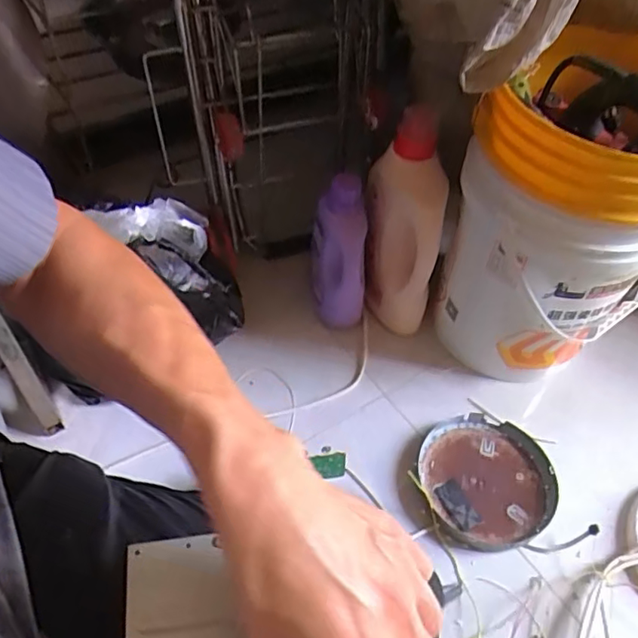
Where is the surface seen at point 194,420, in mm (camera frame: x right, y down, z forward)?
(-63, 51, 288)

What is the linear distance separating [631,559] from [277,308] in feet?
2.13

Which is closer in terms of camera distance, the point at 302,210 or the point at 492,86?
the point at 492,86

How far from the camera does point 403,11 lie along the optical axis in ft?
2.76

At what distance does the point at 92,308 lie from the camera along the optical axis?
33.6 centimetres

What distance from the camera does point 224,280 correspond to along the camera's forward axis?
34.75 inches

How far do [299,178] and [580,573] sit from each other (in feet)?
2.43

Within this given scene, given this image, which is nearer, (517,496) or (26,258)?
(26,258)

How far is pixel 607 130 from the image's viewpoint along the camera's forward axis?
73.5cm

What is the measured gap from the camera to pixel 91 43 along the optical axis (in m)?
0.84

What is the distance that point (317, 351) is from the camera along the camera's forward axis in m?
0.98

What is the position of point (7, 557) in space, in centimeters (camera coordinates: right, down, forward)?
(-19.6, 15.0, 36.1)

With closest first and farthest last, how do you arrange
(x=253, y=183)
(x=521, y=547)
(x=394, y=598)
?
1. (x=394, y=598)
2. (x=521, y=547)
3. (x=253, y=183)

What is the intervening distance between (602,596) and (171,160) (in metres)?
0.91

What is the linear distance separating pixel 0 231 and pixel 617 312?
79.7cm

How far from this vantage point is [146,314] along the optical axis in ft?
1.08

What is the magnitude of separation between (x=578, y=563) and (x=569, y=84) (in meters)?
0.63

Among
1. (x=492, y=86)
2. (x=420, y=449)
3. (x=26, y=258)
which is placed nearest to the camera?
(x=26, y=258)

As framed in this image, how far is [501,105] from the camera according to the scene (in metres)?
0.64

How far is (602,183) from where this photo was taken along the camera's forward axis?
24.03 inches

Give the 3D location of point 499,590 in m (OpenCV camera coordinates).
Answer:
(0.237, 0.357, 0.754)

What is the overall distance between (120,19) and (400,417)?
2.538 ft

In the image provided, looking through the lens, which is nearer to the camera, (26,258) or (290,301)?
(26,258)
